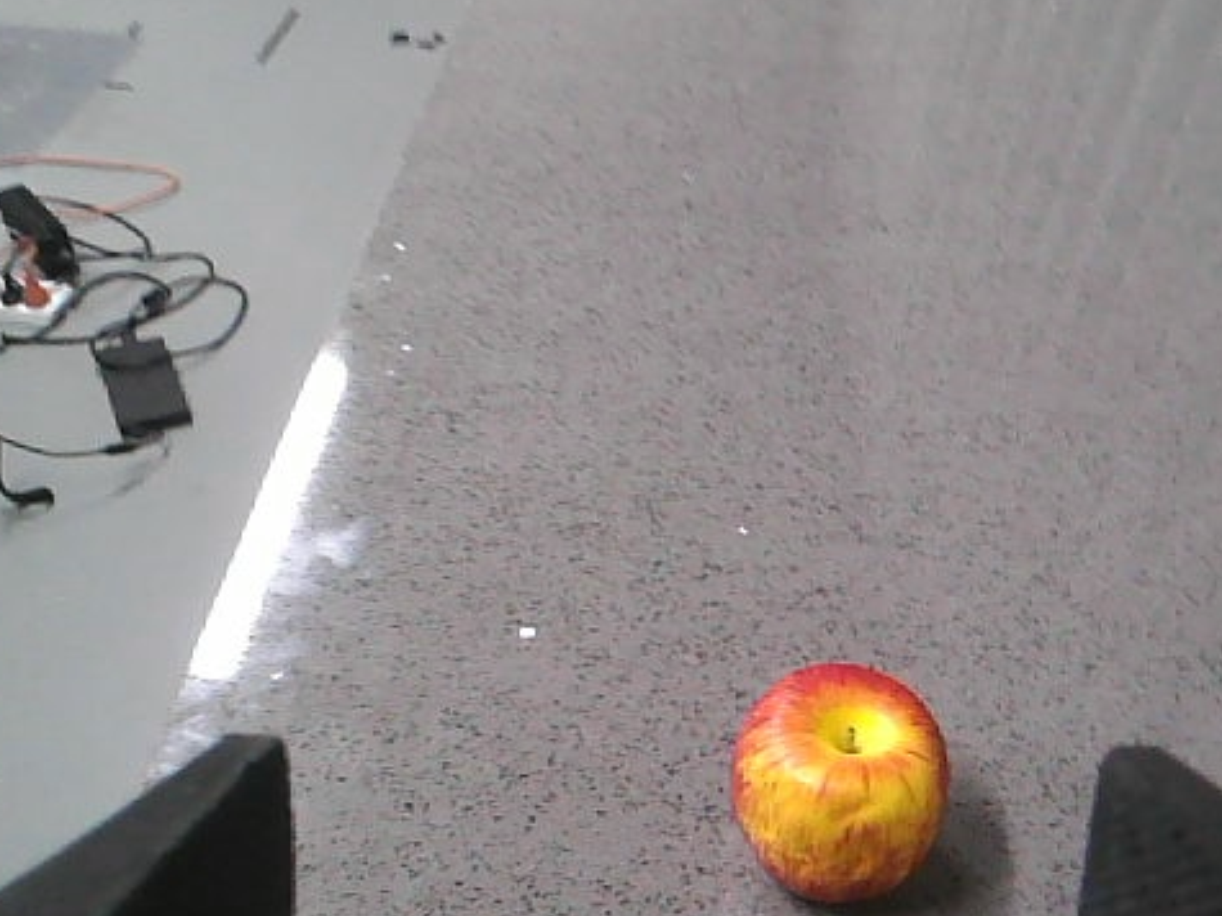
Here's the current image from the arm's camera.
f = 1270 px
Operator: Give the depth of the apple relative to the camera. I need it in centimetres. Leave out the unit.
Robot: 40.7
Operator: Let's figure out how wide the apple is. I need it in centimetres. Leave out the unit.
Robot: 7.0
